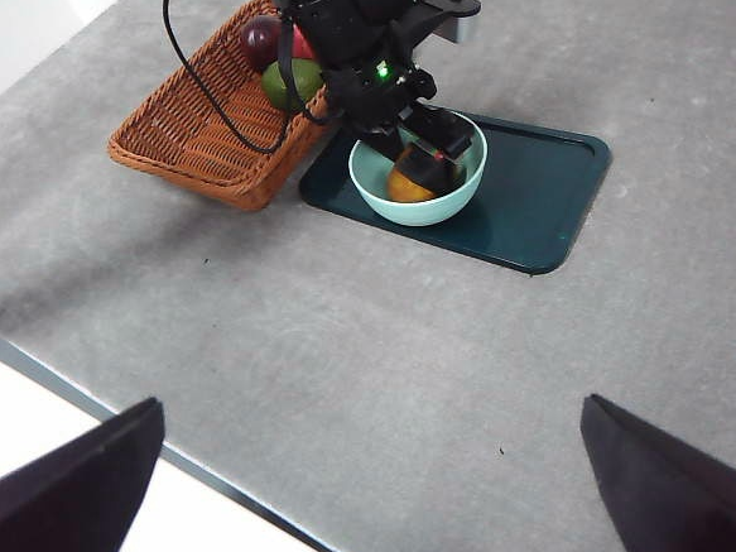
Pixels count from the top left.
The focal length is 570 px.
Input: Which is the closer of the two, the spot at (597, 388) or the spot at (282, 291)?
Output: It looks like the spot at (597, 388) is nearer.
Input: Camera distance of the bowl near (376, 185), in cm? A rough figure will do.
Output: The bowl near (376, 185) sits about 52 cm away.
Input: How much is the distance from the spot at (25, 428) to the bowl near (376, 185), in cm? A rough figure will do.
Output: About 36 cm.
Input: I wonder if the spot at (25, 428) is further away from the camera than the spot at (725, 420). True or false?
Output: True.
Input: Find the distance between the spot at (282, 291) and the spot at (186, 307). Answer in cm. A rough figure will do.
Output: They're about 9 cm apart.
